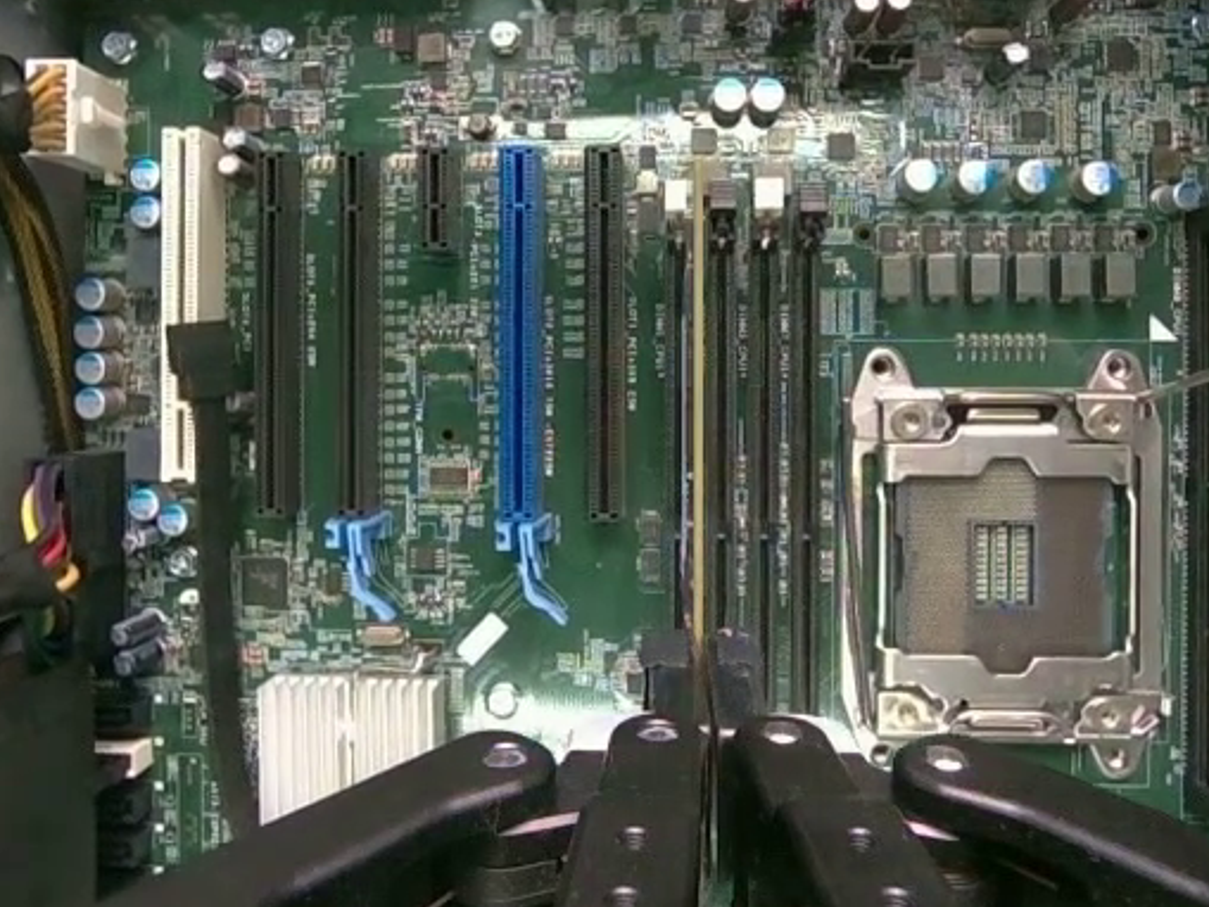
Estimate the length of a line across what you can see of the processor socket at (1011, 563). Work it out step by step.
Actual size ≈ 7.6 cm
Opposite edges: (846, 562), (1162, 565)
Size in pixels = sqrt((1162 - 846)^2 + (565 - 562)^2) = 316 px
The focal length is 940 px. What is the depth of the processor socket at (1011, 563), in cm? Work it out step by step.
Distance from the camera = focal length * actual size / size in pixels = 940 * 7.6 / 316 = 22.6 cm
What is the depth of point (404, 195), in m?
0.234
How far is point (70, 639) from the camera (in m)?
0.217
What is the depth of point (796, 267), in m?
0.226
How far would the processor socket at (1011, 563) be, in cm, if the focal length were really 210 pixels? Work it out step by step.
Distance from the camera = focal length * actual size / size in pixels = 210 * 7.6 / 316 = 5.1 cm
